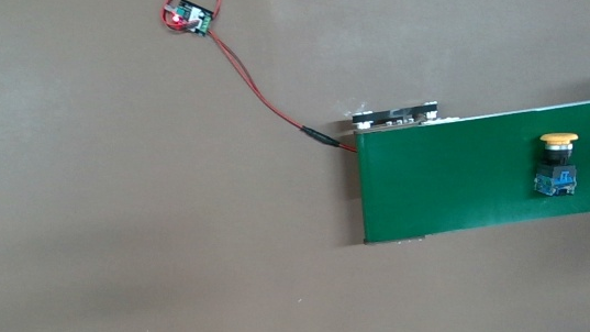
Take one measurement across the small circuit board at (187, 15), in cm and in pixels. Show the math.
True size ~ 5.1 cm
Edges: (174, 10), (208, 25)
Apparent size = sqrt((208 - 174)**2 + (25 - 10)**2) = 37 px
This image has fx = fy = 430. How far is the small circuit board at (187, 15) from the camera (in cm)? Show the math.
Distance from the camera = focal length * true size / apparent size = 430 * 5.1 / 37 = 59.3 cm
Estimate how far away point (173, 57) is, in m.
0.60
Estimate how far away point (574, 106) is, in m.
0.54
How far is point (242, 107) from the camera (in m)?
0.62
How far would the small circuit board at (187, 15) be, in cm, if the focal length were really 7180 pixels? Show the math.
Distance from the camera = focal length * true size / apparent size = 7180 * 5.1 / 37 = 989.7 cm
